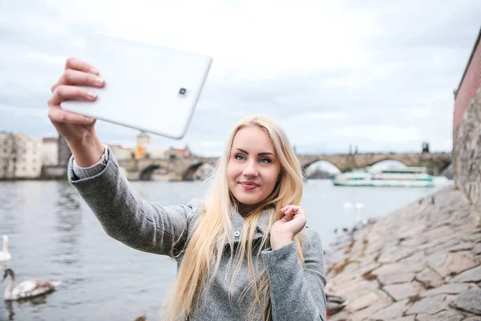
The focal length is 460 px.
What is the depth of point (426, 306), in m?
3.40
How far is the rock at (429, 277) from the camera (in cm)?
406.6
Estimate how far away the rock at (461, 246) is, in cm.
441.6
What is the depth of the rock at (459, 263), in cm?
402.3
